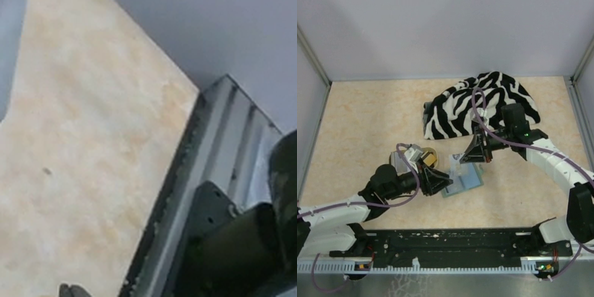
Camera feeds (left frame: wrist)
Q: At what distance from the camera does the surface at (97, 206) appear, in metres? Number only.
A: 0.465
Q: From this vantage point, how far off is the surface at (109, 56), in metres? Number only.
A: 0.603
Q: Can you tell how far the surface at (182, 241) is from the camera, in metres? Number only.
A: 0.504
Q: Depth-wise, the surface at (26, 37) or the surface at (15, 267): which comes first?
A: surface at (15, 267)
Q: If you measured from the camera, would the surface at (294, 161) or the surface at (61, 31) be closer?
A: surface at (294, 161)
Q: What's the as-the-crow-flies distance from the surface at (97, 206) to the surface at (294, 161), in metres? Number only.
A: 0.130
